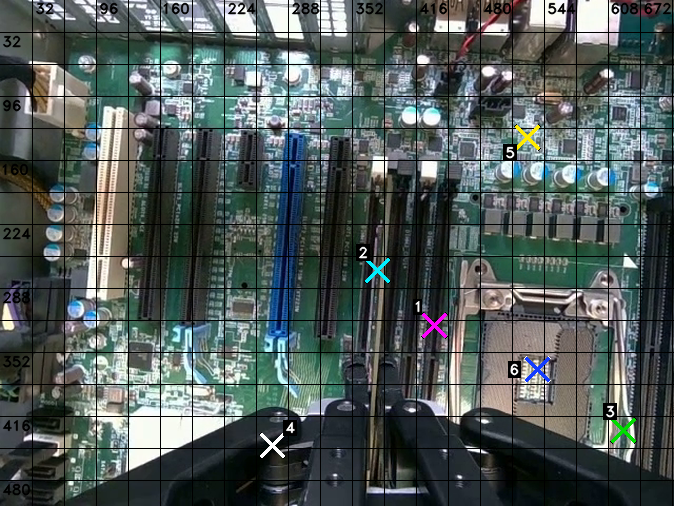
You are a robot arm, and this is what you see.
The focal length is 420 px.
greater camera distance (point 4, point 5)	Point 5.
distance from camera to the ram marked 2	19 cm.
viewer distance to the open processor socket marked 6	18 cm.
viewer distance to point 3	18 cm.
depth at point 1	19 cm.
